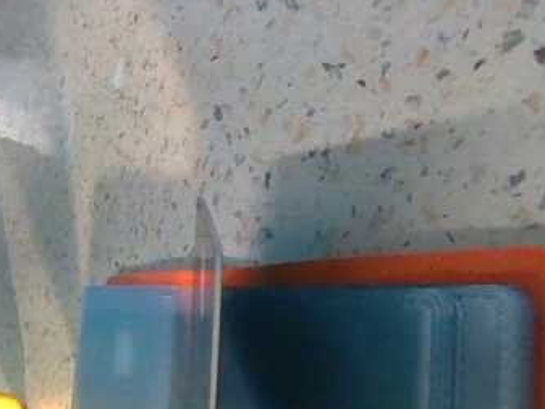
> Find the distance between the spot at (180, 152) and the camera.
17.0 centimeters.
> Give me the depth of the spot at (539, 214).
8.7 centimeters.
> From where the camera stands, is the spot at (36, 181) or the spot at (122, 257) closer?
The spot at (122, 257).
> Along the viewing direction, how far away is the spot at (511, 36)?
9.6 centimeters.
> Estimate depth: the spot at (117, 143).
20.6 centimeters.
